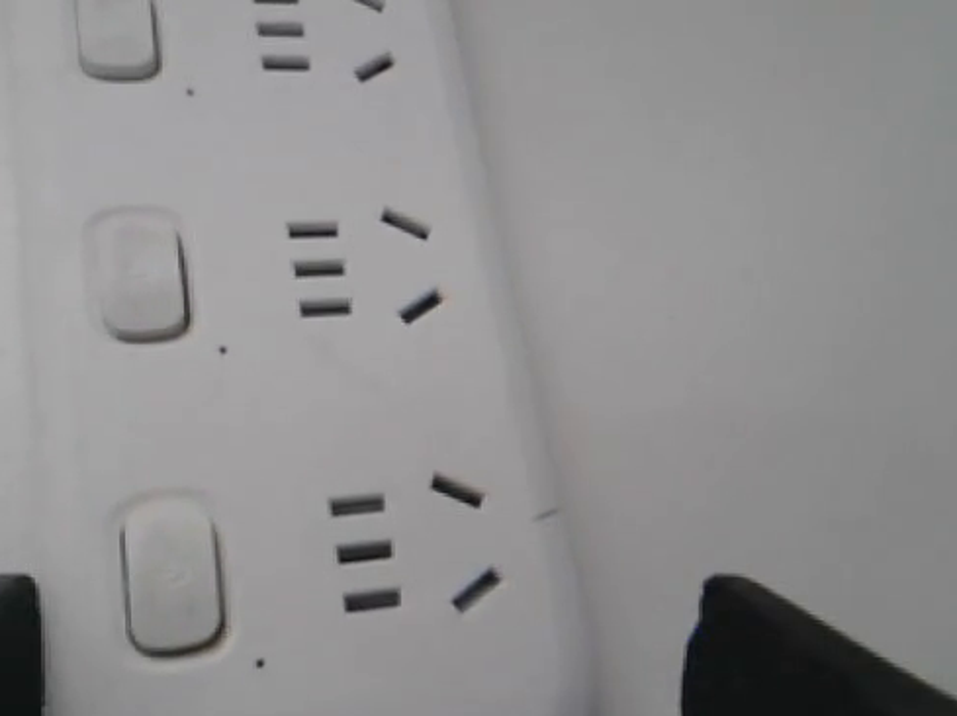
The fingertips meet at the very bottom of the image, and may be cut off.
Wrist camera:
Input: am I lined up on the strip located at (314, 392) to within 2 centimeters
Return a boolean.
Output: false
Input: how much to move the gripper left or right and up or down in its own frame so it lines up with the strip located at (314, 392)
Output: Move the gripper 9 millimeters left and 31 millimeters up.
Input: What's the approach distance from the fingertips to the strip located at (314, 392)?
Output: That'd be 21 millimeters.
